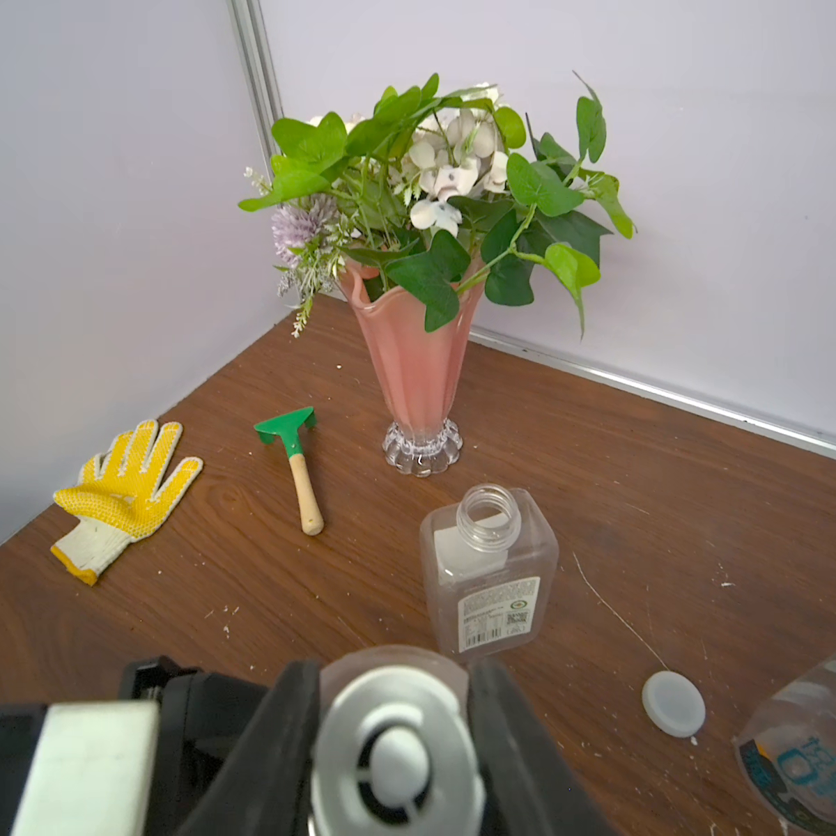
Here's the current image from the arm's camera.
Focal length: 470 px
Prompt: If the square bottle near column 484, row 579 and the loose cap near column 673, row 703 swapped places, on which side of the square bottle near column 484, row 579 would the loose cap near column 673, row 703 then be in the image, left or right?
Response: left

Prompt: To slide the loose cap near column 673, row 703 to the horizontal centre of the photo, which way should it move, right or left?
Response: left

